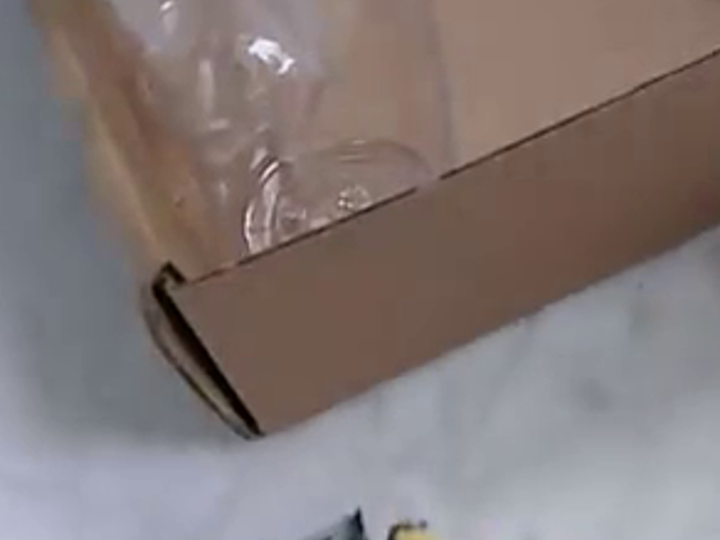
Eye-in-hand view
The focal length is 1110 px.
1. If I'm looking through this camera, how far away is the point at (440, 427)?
18.2 cm
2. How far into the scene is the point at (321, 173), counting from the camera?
20.9 cm
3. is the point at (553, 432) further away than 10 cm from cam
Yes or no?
Yes
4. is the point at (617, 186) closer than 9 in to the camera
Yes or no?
Yes
